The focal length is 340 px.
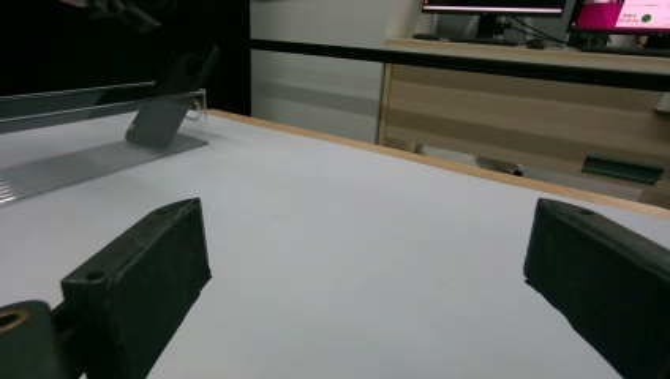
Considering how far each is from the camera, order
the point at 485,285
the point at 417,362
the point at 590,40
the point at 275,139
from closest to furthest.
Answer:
the point at 417,362 < the point at 485,285 < the point at 275,139 < the point at 590,40

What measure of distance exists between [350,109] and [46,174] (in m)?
1.348

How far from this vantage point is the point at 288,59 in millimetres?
1655

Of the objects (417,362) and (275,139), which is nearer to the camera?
(417,362)

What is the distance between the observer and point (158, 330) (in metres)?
0.070

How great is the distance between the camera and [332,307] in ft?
0.700

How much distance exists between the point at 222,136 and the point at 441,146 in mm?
1149

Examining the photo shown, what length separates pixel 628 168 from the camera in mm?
1158

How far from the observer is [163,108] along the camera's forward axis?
407mm

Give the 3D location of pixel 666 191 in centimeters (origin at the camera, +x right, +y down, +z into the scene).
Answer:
(109.5, 0.9, 112.8)

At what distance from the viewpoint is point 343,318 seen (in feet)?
0.675

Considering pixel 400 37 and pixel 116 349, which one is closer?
pixel 116 349

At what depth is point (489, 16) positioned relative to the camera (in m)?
1.608

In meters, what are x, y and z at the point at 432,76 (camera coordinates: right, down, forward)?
(0.393, -0.452, 1.375)

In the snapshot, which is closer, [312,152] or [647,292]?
[647,292]

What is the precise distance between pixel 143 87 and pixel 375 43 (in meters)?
1.139

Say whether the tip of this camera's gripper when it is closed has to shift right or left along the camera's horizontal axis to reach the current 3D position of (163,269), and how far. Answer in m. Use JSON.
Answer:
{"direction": "left", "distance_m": 0.045}

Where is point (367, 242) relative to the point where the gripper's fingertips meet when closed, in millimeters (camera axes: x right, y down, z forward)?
(18, 37, 167)

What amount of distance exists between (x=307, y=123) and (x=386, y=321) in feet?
5.213

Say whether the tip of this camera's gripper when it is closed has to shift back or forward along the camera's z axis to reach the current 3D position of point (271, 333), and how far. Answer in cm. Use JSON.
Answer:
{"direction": "forward", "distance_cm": 8.1}

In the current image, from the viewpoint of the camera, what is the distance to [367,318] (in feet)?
0.678

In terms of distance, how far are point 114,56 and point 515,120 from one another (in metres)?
1.435

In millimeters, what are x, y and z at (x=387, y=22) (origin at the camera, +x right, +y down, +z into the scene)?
(216, -669, 1376)

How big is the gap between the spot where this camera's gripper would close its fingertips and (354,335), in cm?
11.2

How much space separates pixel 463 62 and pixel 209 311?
1036 mm

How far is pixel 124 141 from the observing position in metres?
0.381

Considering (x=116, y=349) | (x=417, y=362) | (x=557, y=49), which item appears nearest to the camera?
(x=116, y=349)
